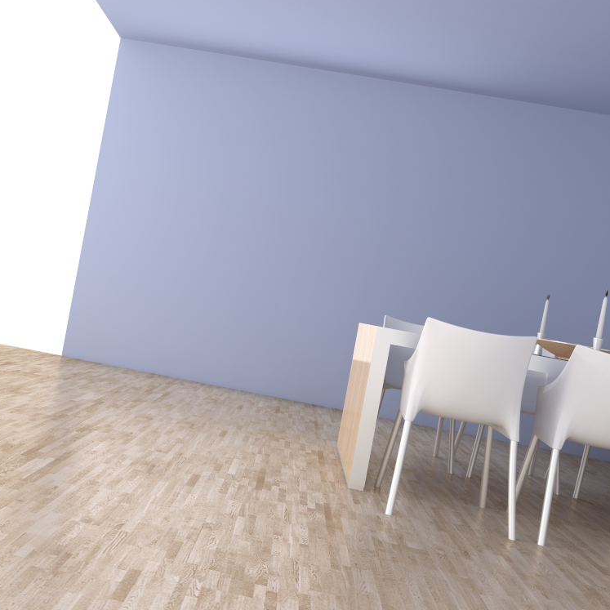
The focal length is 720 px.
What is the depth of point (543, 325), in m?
3.942
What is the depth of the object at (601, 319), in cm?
320.7
